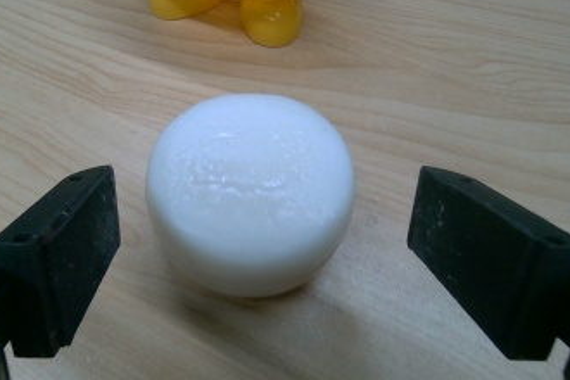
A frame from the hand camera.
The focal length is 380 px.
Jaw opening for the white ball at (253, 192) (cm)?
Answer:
Approx. 5.9 centimeters.
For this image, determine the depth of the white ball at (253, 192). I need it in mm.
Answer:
Approx. 106 millimeters.
